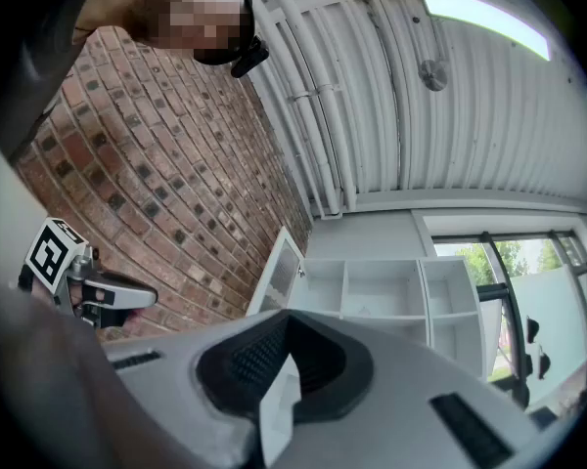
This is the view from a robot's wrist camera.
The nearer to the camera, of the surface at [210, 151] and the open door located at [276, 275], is the surface at [210, 151].
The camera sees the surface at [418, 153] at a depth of 40.7 inches.
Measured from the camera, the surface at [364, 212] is 59.7 inches away.
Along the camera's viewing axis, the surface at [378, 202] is 53.5 inches out.
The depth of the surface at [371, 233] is 51.7 inches.
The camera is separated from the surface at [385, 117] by 36.6 inches.
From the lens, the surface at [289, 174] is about 44.4 inches away.
